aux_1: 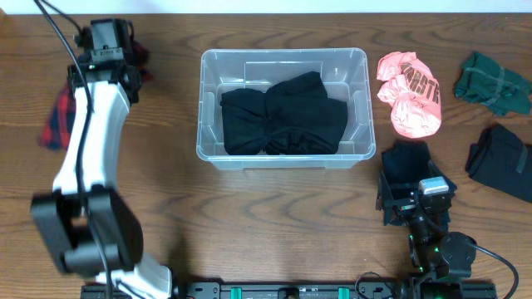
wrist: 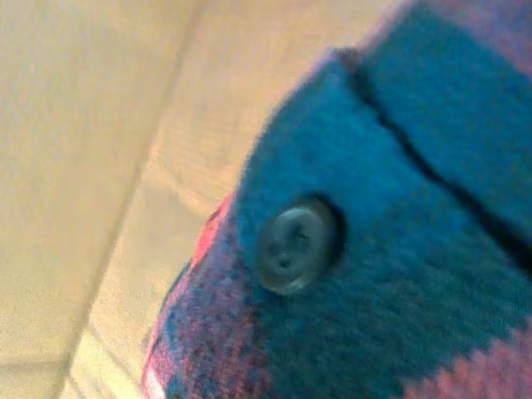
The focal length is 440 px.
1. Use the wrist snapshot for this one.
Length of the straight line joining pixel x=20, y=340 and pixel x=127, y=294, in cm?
13.4 centimeters.
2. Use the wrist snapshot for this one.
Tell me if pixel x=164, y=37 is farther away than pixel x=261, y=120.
Yes.
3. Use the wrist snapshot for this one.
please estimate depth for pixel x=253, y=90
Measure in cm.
41.6 centimeters.
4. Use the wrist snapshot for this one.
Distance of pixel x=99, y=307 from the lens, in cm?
49.3 centimeters.
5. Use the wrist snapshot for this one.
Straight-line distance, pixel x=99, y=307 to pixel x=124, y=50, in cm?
28.7 centimeters.
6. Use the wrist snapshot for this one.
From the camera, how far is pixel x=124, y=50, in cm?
44.1 centimeters.
